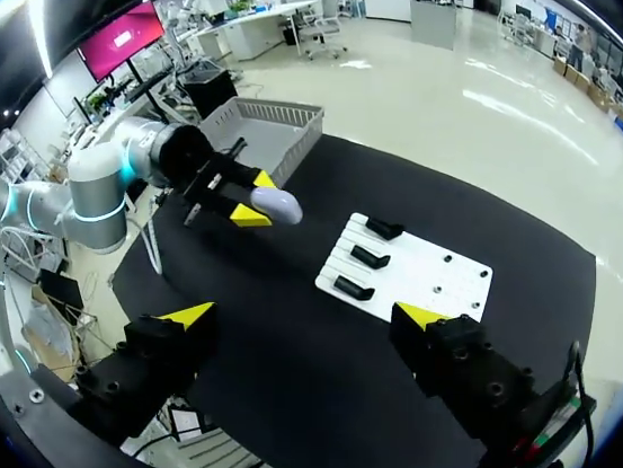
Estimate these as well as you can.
**Depth estimate for the spot at (x=268, y=24), please.**
2.68 m

**Depth estimate for the spot at (x=230, y=315), please.**
0.40 m

**Depth estimate for the spot at (x=216, y=93), please.**
1.67 m

**Depth estimate for the spot at (x=429, y=36), please.**
2.33 m

**Depth estimate for the spot at (x=141, y=162), please.**
0.27 m

**Depth estimate for the spot at (x=187, y=74), please.**
1.88 m

